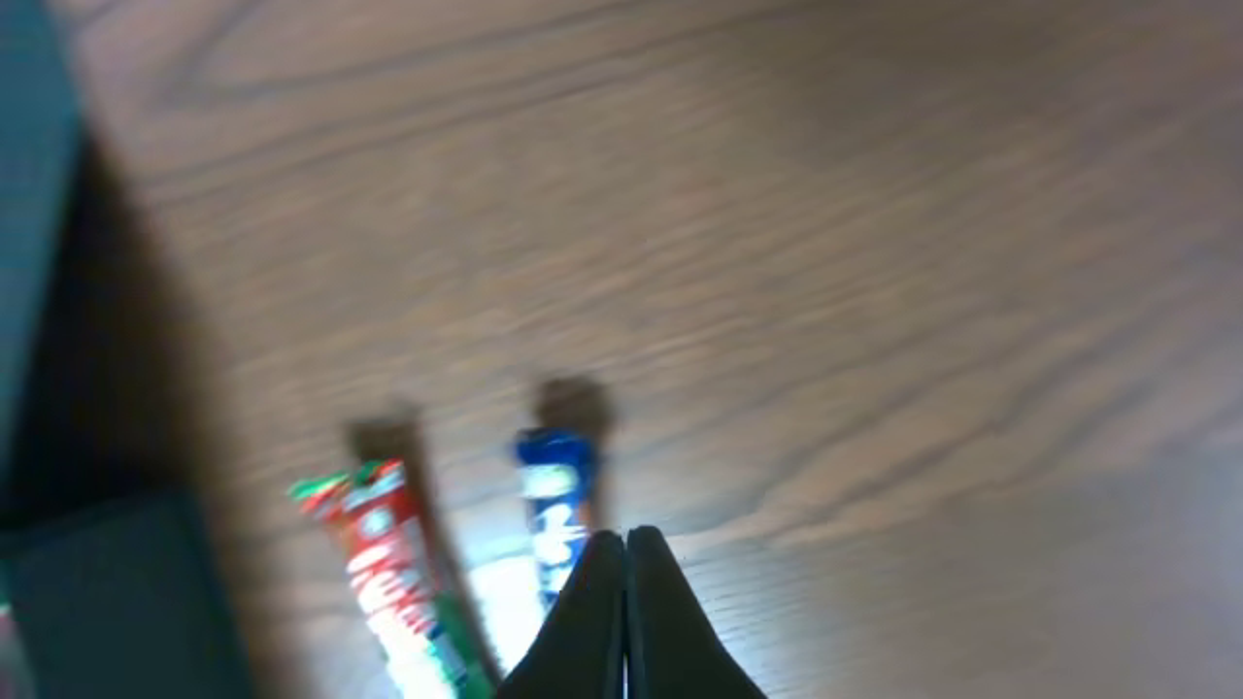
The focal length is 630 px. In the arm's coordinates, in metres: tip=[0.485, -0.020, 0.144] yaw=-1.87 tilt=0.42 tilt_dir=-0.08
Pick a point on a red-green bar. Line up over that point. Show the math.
Red-green bar: at (399, 564)
Going straight down, the gripper lands at: (655, 428)
Offset right in the image: about -0.095 m
Offset up in the image: about -0.049 m
Image right, in the arm's axes = (cos(yaw), sin(yaw)) = (cos(-1.87), sin(-1.87)) = (-0.295, -0.956)
Image up, in the arm's axes = (-sin(yaw), cos(yaw)) = (0.956, -0.295)
Move = offset right * image right + offset up * image up = -0.095 * (-0.295, -0.956) + (-0.049) * (0.956, -0.295) = (-0.019, 0.105) m
Target = tip + move = (0.485, -0.020) + (-0.019, 0.105) = (0.466, 0.085) m
Length of the move = sqrt((-0.019)^2 + 0.105^2) = 0.107 m
Lined up already (within 0.02 m)? 0.107 >= 0.02, so no
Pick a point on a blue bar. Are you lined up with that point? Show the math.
Blue bar: at (554, 515)
Going straight down, the gripper lands at: (655, 428)
Offset right in the image: about -0.035 m
Offset up in the image: about -0.029 m
Image right, in the arm's axes = (cos(yaw), sin(yaw)) = (cos(-1.87), sin(-1.87)) = (-0.295, -0.956)
Image up, in the arm's axes = (-sin(yaw), cos(yaw)) = (0.956, -0.295)
Move = offset right * image right + offset up * image up = -0.035 * (-0.295, -0.956) + (-0.029) * (0.956, -0.295) = (-0.017, 0.042) m
Target = tip + move = (0.485, -0.020) + (-0.017, 0.042) = (0.468, 0.022) m
Length of the move = sqrt((-0.017)^2 + 0.042^2) = 0.045 m
Lined up (within 0.02 m)? 0.045 >= 0.02, so no
